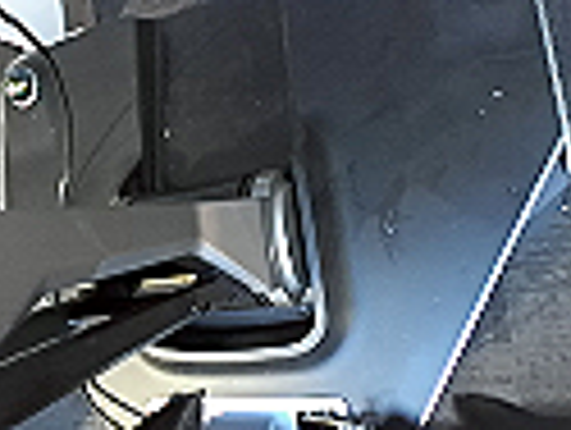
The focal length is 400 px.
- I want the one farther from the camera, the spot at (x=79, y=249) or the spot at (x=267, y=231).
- the spot at (x=267, y=231)
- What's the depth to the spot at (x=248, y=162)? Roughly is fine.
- 456 mm
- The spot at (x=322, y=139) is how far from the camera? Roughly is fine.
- 410 mm
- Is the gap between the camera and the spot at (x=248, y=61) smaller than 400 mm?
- no
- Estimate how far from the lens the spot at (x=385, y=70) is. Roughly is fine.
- 396 mm
